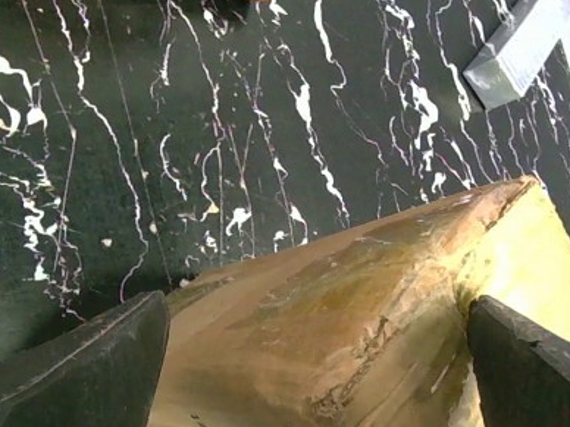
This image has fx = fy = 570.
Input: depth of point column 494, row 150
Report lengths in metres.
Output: Roughly 0.514 m from the viewpoint.
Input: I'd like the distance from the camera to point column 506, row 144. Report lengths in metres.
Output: Roughly 0.526 m from the viewpoint.
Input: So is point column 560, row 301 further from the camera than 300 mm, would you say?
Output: No
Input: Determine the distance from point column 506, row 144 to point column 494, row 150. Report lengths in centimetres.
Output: 2.1 cm or so.
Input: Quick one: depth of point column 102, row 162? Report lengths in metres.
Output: Depth: 0.318 m.
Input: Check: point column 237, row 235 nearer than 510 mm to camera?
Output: Yes
